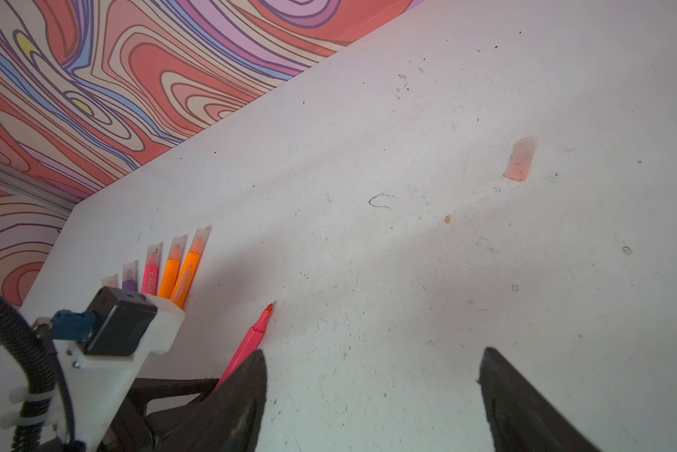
With respect to the pink pen @ (251, 341), where is the pale pinkish pen cap @ (178, 242) in depth from the camera: farther or closer?
1) closer 2) farther
=> 2
Depth from the camera, the pink pen @ (251, 341) as reference: is the orange pen @ (202, 233) farther or closer?
1) closer 2) farther
=> 2
Would the gripper be moving toward the pale pinkish pen cap @ (178, 242) if it shifted to the right?
1) No 2) Yes
=> 1
Is the pink pen @ (251, 341) to the right of the fingers?
1) No 2) Yes
=> 1
